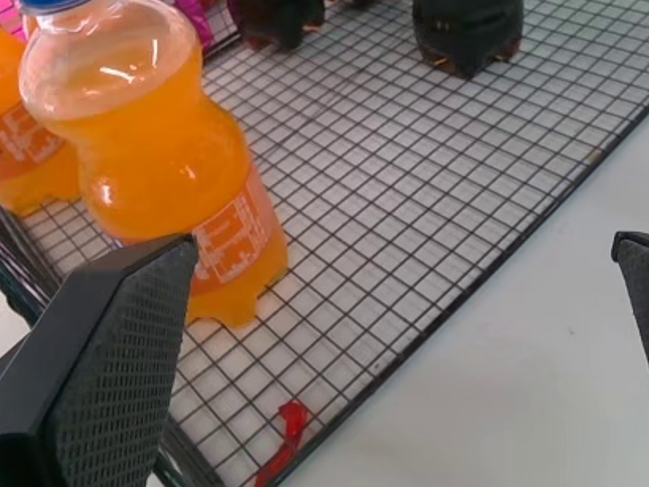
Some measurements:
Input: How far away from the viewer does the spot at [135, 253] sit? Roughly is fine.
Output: 9 cm
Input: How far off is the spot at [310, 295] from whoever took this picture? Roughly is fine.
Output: 27 cm
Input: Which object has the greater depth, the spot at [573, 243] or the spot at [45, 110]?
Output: the spot at [573, 243]
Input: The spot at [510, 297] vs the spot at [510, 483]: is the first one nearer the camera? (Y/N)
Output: N
